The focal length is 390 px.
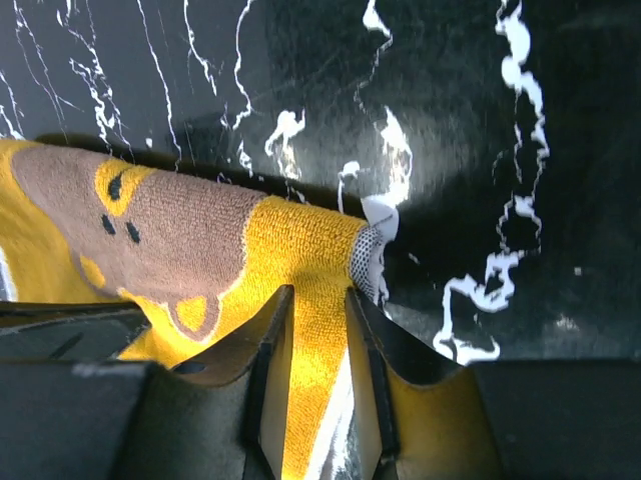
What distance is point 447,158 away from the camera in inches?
4.73

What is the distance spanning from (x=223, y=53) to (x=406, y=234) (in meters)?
0.097

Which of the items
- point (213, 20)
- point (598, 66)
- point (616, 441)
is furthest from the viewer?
point (213, 20)

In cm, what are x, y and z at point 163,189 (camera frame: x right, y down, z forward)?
(-6.9, -2.4, 16.8)

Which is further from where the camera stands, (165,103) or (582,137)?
(165,103)

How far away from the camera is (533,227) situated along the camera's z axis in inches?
4.50

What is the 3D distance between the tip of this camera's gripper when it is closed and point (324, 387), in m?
0.042

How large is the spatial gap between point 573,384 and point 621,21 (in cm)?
9.7

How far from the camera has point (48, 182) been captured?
20.1 centimetres

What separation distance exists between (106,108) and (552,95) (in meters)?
0.195

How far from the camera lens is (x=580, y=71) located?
96 mm

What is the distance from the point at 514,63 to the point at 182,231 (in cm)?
13.4

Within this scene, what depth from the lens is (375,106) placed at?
0.126m

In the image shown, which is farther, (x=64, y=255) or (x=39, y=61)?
(x=64, y=255)

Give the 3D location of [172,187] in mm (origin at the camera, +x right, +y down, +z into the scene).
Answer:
(-65, -24, 167)

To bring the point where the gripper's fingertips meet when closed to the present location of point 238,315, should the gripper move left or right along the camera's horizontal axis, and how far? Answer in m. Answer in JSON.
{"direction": "left", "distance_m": 0.037}

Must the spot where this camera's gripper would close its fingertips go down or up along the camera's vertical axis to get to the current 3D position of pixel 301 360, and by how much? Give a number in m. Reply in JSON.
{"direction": "down", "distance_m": 0.029}

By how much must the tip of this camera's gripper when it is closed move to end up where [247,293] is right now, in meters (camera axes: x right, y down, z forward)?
(-0.030, 0.001, 0.016)

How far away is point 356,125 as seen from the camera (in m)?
0.131

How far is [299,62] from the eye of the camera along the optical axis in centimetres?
13.3

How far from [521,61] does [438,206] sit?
0.046 m

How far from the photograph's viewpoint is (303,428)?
0.171 meters

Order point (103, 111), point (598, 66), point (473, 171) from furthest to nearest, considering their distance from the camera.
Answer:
point (103, 111) > point (473, 171) > point (598, 66)

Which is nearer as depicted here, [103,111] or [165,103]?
[165,103]

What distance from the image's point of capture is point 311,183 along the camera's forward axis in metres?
0.149

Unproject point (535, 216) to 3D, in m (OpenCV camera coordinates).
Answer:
(0.061, -0.008, 0.113)

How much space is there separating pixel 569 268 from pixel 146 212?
16.3 cm
